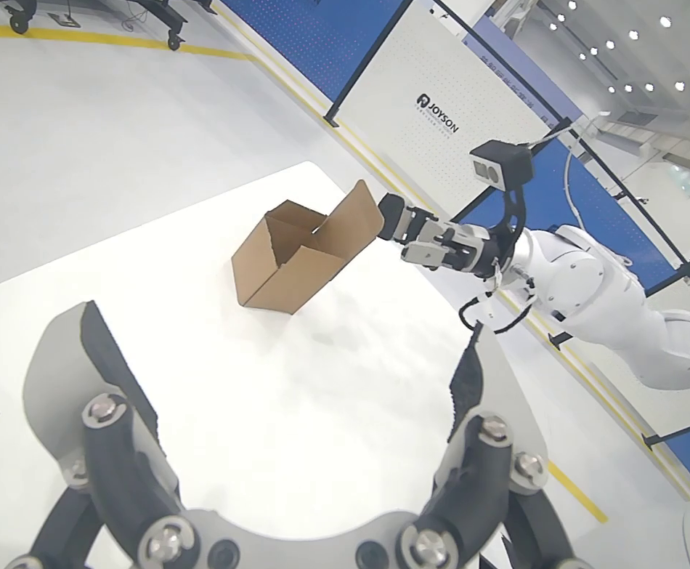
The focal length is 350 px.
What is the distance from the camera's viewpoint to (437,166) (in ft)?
10.190

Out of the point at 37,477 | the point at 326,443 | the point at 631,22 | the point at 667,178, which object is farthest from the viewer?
the point at 631,22

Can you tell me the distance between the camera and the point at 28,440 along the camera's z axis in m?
0.198

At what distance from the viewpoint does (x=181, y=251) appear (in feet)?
1.318

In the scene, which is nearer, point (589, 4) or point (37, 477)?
point (37, 477)

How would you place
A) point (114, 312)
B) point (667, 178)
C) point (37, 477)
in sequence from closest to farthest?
point (37, 477) → point (114, 312) → point (667, 178)

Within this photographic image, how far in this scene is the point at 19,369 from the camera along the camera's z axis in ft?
0.718

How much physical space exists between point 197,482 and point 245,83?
2.894 m

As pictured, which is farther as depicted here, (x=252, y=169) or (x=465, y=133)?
(x=465, y=133)

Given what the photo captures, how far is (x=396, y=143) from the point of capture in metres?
3.143

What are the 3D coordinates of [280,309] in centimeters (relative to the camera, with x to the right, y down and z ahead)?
(-8.5, 3.3, 45.2)

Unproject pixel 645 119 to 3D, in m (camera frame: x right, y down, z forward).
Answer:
(4.192, -2.302, 5.212)

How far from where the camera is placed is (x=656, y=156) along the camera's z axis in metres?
4.819

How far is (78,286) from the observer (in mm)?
289

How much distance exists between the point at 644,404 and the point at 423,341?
4136 mm

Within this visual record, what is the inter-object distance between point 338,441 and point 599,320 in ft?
1.188

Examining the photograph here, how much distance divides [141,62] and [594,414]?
160.82 inches

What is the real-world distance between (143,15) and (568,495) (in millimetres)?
3985

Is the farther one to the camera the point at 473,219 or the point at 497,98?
the point at 473,219

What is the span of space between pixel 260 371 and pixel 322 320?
15.0 cm

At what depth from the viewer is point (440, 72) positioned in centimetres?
280.3

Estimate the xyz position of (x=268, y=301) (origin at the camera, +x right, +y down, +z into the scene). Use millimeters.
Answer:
(-96, 22, 430)

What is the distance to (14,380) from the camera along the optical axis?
21.4 cm
